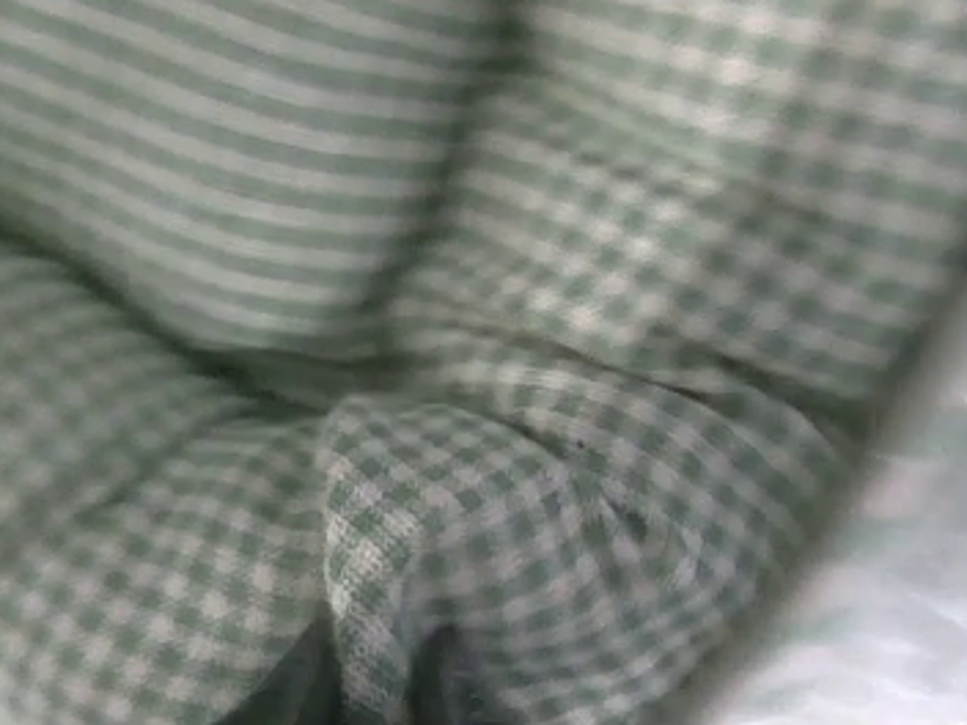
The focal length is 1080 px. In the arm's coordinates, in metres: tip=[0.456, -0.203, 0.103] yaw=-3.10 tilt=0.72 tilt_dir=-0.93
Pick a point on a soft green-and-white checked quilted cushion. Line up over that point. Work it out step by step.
Soft green-and-white checked quilted cushion: at (710, 212)
Going straight down, the gripper lands at: (588, 497)
Gap right in the picture ≈ 0.029 m
Gap up in the picture ≈ 0.058 m
Picture right, in the arm's axes = (cos(yaw), sin(yaw)) = (cos(-3.10), sin(-3.10)) = (-0.999, -0.042)
Picture up, in the arm's axes = (-sin(yaw), cos(yaw)) = (0.042, -0.999)
Move = gap right × picture right + gap up × picture up = 0.029 × (-0.999, -0.042) + 0.058 × (0.042, -0.999) = (-0.027, -0.059) m
Target = tip + move = (0.456, -0.203) + (-0.027, -0.059) = (0.429, -0.262) m
Distance to move = √((-0.027)² + (-0.059)²) = 0.065 m
Lined up to begin with (within 0.02 m)? 0.065 ≥ 0.02, so no
